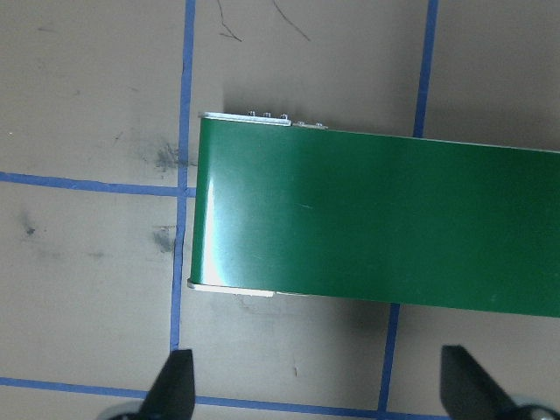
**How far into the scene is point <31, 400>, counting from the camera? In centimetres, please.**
46.8 cm.

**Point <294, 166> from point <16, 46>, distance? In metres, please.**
0.319 m.

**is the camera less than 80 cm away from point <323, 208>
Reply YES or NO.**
YES.

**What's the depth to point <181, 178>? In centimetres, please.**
43.2 cm.

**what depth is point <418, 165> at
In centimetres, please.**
36.0 cm.

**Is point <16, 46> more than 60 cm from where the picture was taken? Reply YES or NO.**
NO.

